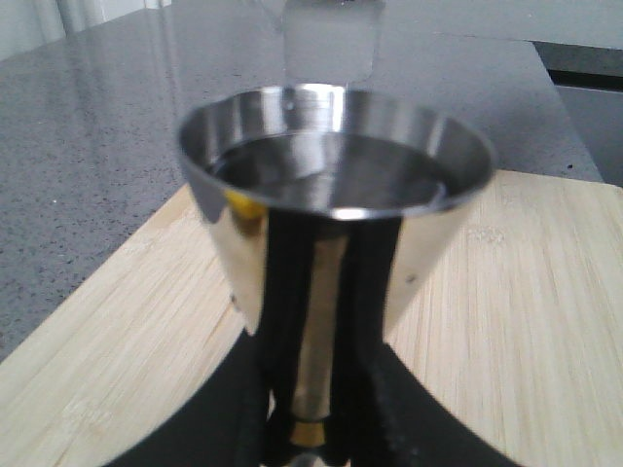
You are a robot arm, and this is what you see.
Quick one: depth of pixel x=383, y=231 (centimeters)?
~5.4 cm
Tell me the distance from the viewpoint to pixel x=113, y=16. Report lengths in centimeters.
~75.4 cm
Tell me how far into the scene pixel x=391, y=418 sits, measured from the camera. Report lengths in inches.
~2.9 in
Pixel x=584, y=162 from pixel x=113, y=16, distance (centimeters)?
~69.4 cm
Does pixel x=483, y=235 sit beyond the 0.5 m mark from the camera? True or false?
False
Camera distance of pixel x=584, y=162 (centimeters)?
~39.6 cm
